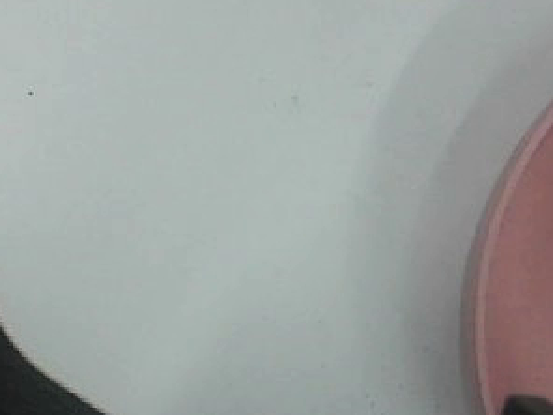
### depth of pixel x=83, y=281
Somewhere near 27.8 centimeters.

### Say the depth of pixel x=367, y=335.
The depth is 28.6 centimeters.

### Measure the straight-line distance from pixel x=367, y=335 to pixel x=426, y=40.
9.4 centimeters

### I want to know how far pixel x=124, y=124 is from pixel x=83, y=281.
roughly 4.9 centimeters

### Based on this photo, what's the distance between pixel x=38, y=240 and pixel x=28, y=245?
Roughly 0.3 centimeters.

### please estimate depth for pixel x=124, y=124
Estimated at 28.2 centimeters.

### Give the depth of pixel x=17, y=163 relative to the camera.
Maybe 28.0 centimeters.

